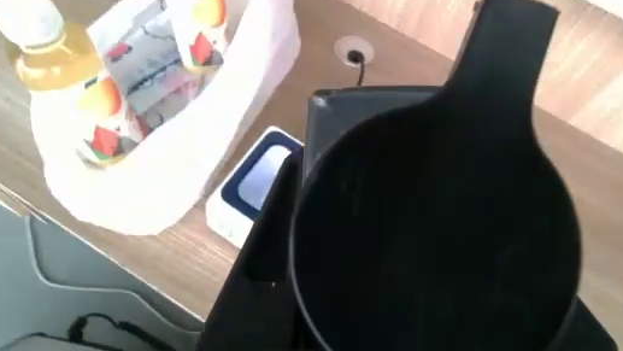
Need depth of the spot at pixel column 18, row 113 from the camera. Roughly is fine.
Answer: ~45 cm.
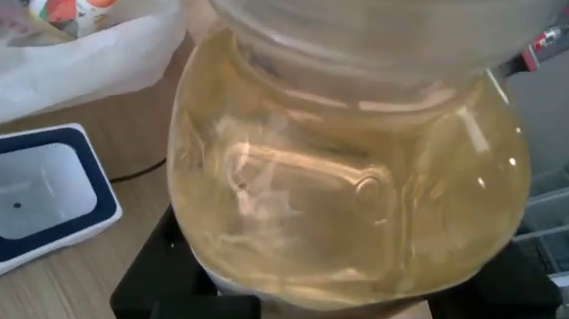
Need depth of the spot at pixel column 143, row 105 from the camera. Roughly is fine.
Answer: ~42 cm.
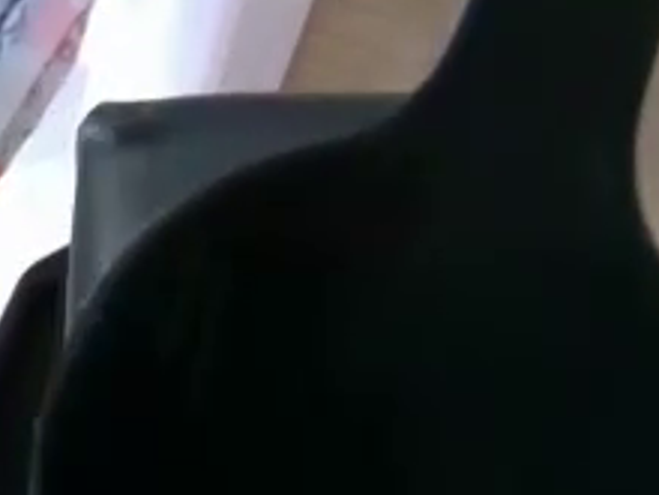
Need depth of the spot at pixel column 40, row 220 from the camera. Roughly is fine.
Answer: ~28 cm.
